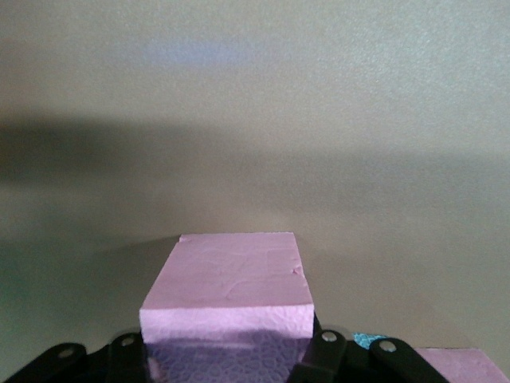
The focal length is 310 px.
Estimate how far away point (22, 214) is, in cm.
16.1
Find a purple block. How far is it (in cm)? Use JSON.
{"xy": [227, 309], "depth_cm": 10.4}
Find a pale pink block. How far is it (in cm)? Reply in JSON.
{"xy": [460, 365], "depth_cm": 17.6}
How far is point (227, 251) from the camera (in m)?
0.142
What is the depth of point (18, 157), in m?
0.152
